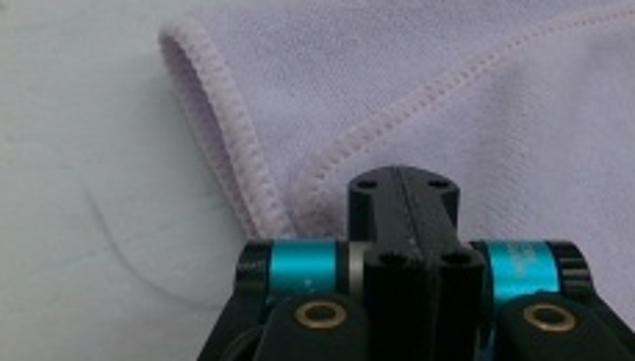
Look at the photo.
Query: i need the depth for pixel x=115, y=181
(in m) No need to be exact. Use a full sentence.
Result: The range from the camera to pixel x=115, y=181 is 0.12 metres.
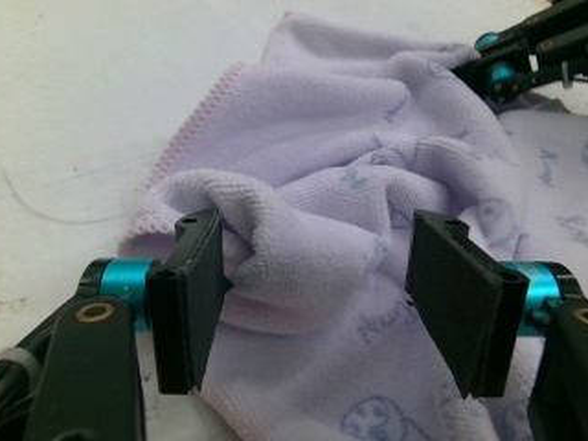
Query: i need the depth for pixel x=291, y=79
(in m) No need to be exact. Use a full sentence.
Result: The range from the camera to pixel x=291, y=79 is 0.16 metres.
